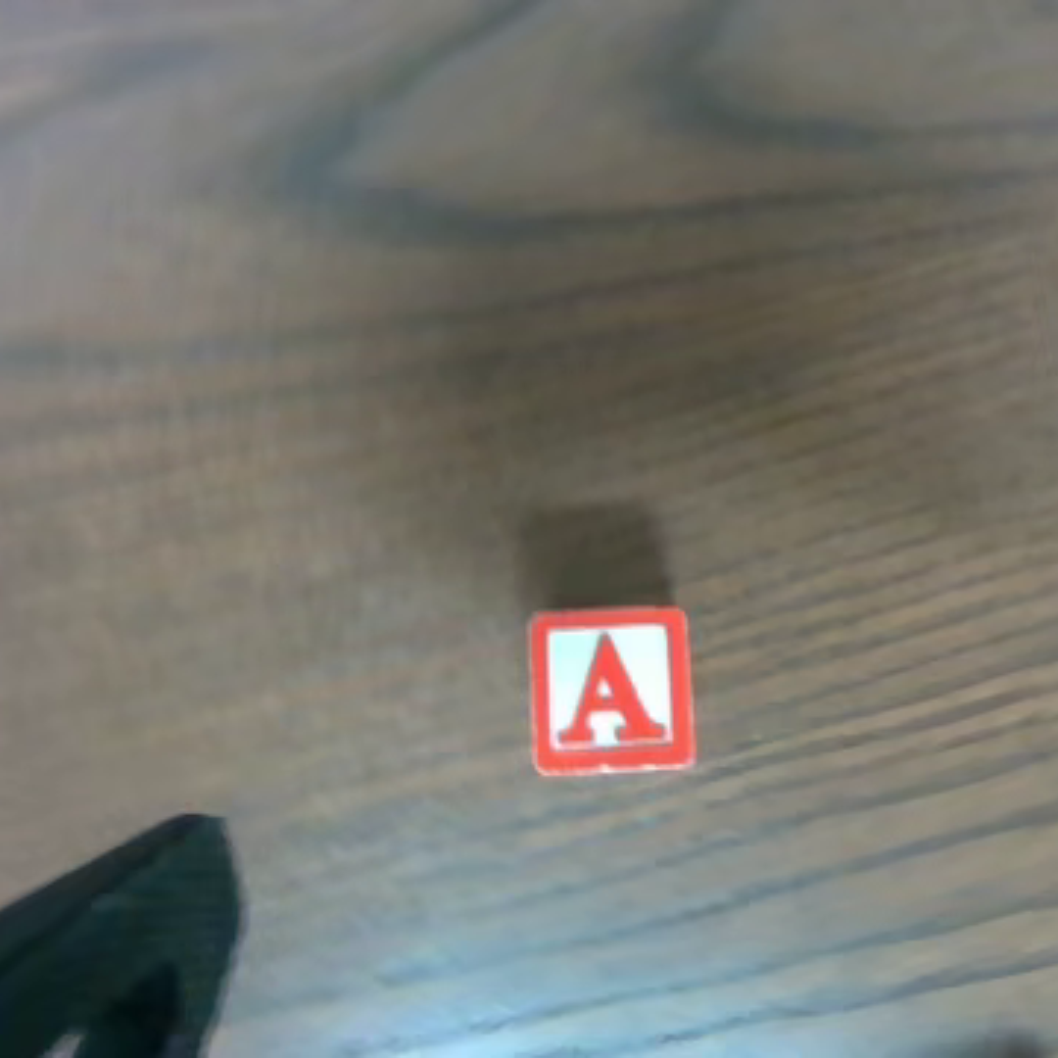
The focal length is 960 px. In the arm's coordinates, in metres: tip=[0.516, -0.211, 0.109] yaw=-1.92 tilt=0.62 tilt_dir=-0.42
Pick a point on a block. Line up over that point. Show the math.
Block: pixel (612, 680)
Spot straight below the gripper: (628, 769)
Error right in the picture ≈ -0.004 m
Error up in the picture ≈ 0.020 m
Picture right, in the arm's axes = (cos(yaw), sin(yaw)) = (cos(-1.92), sin(-1.92)) = (-0.342, -0.940)
Picture up, in the arm's axes = (-sin(yaw), cos(yaw)) = (0.940, -0.342)
Move = error right × picture right + error up × picture up = -0.004 × (-0.342, -0.940) + 0.020 × (0.940, -0.342) = (0.020, -0.003) m
Goal = tip + move = (0.516, -0.211) + (0.020, -0.003) = (0.536, -0.214) m
Distance to move = √(0.020² + (-0.003)²) = 0.02022 m
Lined up before moving (within 0.02 m)? 0.02022 ≥ 0.02, so no
